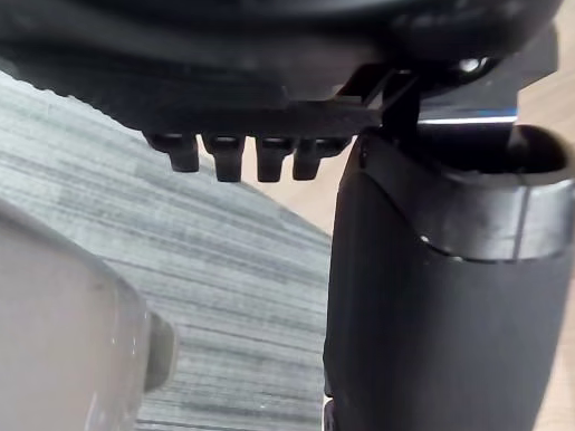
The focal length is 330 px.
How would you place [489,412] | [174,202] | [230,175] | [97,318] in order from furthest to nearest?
[174,202] → [230,175] → [97,318] → [489,412]

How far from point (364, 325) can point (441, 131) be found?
0.033 m

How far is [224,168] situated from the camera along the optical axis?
0.530 ft

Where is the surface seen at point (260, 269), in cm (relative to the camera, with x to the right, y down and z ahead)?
(-4.6, 9.2, 56.0)

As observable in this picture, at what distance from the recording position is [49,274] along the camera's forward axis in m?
0.092

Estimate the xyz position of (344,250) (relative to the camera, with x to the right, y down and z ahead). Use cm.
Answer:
(1.1, 0.7, 6.4)

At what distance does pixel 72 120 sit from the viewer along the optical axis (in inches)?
19.57

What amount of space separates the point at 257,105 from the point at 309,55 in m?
0.020

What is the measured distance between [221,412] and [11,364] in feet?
1.411

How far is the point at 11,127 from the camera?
45.2 centimetres

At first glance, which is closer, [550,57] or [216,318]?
[550,57]

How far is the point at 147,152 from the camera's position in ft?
1.763

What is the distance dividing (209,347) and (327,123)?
45.8 centimetres

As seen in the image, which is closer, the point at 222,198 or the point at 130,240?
the point at 130,240

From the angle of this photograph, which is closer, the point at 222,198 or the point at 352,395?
the point at 352,395

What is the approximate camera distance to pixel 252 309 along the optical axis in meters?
0.528

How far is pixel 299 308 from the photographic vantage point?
0.570 meters

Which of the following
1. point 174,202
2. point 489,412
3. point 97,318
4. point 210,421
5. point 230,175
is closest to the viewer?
point 489,412

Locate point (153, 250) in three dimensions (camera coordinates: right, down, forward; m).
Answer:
(-0.198, 0.052, 0.485)

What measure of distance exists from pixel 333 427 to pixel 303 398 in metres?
0.500

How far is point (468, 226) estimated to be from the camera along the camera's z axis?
42mm

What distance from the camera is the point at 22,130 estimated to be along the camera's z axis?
45.8 centimetres

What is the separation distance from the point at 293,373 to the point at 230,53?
54.7 centimetres
